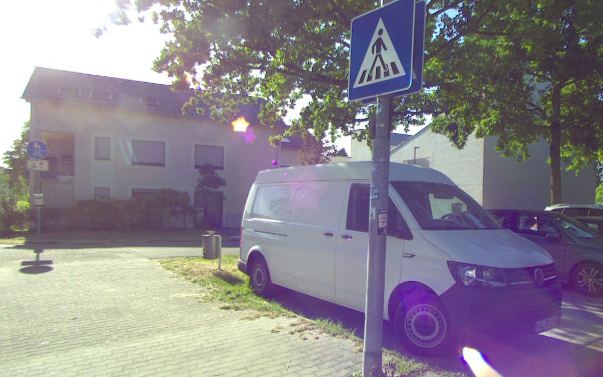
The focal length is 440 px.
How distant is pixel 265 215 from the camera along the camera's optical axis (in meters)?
7.29

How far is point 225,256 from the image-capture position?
36.8 ft

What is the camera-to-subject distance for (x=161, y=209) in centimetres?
2398

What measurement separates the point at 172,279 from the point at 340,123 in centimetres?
1037

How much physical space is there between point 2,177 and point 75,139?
33.1m

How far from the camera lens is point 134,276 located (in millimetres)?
8343

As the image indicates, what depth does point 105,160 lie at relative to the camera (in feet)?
86.5

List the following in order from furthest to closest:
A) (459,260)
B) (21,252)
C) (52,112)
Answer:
(52,112) > (21,252) > (459,260)

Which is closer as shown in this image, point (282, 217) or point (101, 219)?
point (282, 217)

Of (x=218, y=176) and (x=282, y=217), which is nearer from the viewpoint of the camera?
(x=282, y=217)

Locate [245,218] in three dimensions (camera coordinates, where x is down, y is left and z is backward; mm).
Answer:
(519, 996, -7847)

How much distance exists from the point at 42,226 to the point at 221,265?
17.9 m

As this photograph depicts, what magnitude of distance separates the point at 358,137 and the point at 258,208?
1147cm

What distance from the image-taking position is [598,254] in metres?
7.64

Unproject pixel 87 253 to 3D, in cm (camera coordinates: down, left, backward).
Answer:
(163, 550, -1151)

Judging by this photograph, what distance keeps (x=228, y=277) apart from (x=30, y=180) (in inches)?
847

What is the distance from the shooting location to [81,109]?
2597 cm

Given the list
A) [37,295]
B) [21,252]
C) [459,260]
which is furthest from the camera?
[21,252]

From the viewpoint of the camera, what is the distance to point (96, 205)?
23.8 metres

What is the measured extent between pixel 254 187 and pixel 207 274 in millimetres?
1970

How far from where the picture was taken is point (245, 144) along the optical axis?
2986 centimetres

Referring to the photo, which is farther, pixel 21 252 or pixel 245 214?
pixel 21 252

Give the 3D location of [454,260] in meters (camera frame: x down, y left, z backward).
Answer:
(0.69, -1.51, -4.20)
